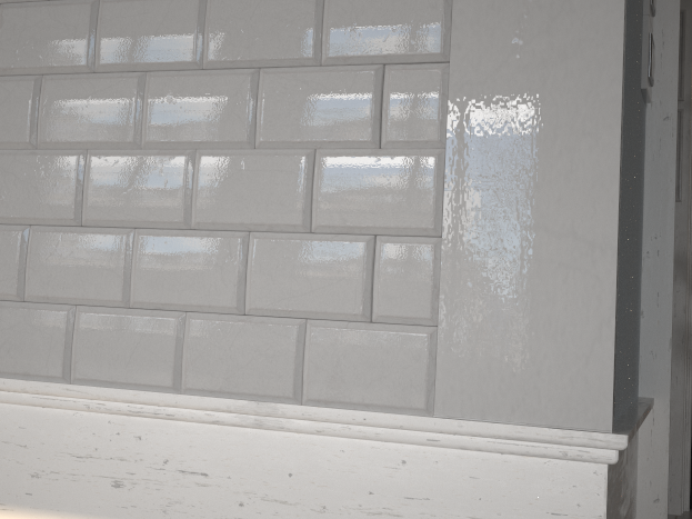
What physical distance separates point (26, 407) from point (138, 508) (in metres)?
0.25

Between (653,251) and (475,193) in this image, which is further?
(653,251)

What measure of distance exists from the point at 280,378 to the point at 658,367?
29.8 inches

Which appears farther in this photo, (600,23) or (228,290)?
(228,290)

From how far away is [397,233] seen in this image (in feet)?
4.41

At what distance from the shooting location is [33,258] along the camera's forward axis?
1.54m

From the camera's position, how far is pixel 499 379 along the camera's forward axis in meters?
1.28

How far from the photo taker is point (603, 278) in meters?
1.24

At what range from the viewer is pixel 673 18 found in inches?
70.3

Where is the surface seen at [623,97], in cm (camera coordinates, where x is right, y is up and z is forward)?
(36, 21, 126)

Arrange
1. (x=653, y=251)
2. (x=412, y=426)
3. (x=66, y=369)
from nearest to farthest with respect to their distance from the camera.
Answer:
(x=412, y=426) → (x=66, y=369) → (x=653, y=251)

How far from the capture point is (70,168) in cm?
153

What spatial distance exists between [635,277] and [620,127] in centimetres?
48

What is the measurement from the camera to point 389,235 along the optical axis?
4.43 feet

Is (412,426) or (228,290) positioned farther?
(228,290)

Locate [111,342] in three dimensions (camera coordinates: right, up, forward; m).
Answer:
(-0.35, -0.12, 1.48)

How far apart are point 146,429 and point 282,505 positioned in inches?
9.6

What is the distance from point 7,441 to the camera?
1571 mm

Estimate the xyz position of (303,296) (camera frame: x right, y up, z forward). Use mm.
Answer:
(-59, -51, 1380)

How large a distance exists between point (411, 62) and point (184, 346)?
1.71 feet

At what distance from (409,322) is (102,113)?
58 cm

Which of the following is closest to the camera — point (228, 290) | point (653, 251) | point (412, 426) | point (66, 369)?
point (412, 426)

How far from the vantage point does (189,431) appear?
1.46 metres
